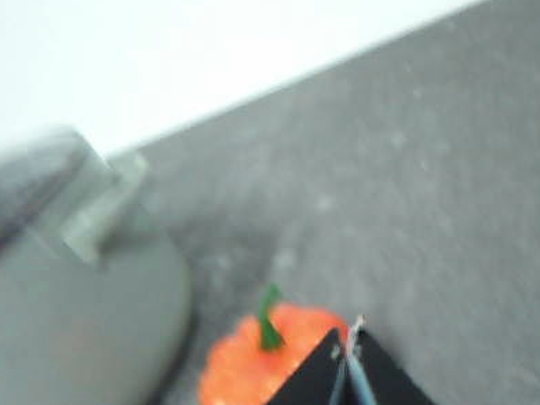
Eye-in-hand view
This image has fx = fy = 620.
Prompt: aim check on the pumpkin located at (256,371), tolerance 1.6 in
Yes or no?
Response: no

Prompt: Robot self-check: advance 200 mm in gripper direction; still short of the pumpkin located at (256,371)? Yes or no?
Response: no

